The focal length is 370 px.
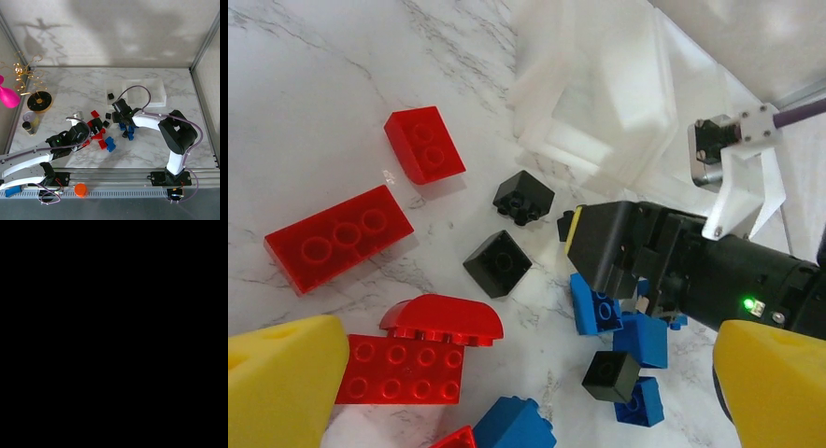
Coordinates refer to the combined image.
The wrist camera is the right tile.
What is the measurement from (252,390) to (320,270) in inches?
5.03

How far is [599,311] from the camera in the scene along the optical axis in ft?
0.92

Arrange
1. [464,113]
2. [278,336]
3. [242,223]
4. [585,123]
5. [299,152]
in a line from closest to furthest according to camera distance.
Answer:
[278,336]
[242,223]
[299,152]
[464,113]
[585,123]

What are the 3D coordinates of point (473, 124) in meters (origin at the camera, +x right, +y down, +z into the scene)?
(-0.041, -0.076, 0.285)

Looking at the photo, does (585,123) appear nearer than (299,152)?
No

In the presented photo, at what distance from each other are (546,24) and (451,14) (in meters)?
0.08

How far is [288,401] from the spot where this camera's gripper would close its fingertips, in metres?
0.05

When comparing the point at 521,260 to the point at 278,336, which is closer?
the point at 278,336

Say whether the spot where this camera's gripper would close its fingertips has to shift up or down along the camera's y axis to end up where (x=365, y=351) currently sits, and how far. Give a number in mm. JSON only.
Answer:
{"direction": "down", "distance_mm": 33}

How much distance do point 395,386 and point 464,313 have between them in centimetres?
4.9

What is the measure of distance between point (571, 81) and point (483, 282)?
0.24m

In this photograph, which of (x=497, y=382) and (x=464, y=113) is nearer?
(x=497, y=382)

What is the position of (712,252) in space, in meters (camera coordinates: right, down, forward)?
(0.105, 0.017, 0.204)

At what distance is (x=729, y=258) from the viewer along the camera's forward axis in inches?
7.76

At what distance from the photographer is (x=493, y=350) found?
9.55 inches

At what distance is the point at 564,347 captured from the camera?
279 mm

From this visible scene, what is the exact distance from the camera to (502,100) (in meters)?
0.31

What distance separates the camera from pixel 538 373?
0.26 metres

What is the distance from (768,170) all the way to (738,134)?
317 mm

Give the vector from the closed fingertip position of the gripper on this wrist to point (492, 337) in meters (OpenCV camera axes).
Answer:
(-0.020, 0.037, 0.116)

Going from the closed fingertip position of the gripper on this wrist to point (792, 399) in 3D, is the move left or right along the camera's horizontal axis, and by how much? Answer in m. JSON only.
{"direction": "right", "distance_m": 0.052}

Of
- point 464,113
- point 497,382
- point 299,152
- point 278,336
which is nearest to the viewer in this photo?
point 278,336

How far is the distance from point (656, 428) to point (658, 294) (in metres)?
0.18

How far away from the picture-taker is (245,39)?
20.4 centimetres

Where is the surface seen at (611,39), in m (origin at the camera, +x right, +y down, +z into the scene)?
(0.089, -0.192, 0.381)

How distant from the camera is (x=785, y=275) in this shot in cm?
17.7

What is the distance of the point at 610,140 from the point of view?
0.35 m
